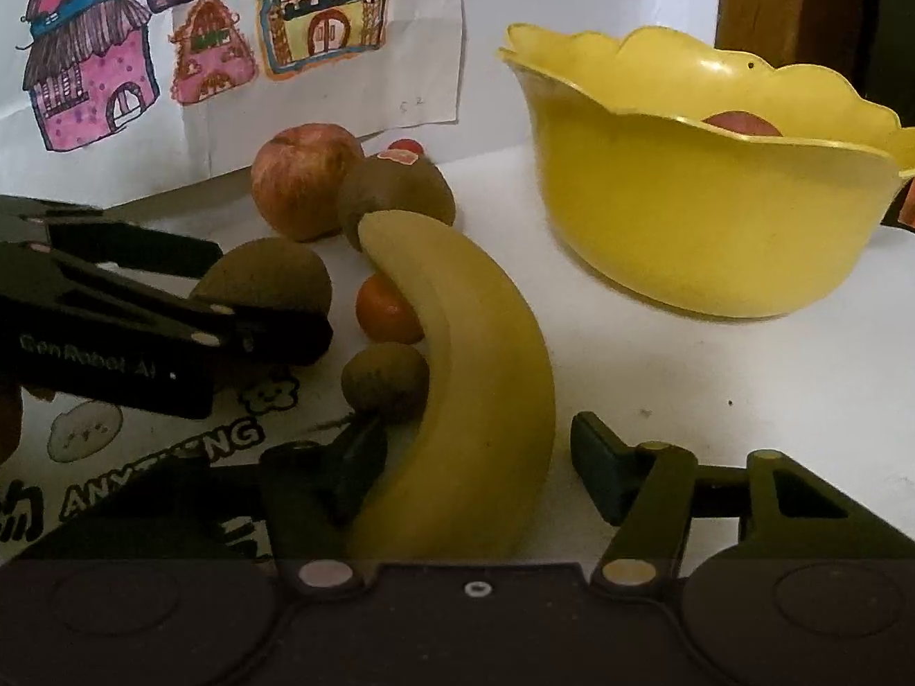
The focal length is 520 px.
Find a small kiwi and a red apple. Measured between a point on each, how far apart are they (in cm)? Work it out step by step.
Small kiwi: at (393, 179), depth: about 23.3 cm
Red apple: at (297, 173), depth: about 24.4 cm
Gap in the image plane: about 5.2 cm
Depth gap = 24.4 - 23.3 = 1.1 cm
Distance = sqrt(gap in the image plane^2 + depth gap^2) = sqrt(5.2^2 + 1.1^2) = 5.3 cm
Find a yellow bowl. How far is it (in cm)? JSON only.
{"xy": [701, 217], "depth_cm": 16.6}
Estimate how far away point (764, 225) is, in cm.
15.8
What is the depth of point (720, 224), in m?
0.164
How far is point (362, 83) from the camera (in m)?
0.303
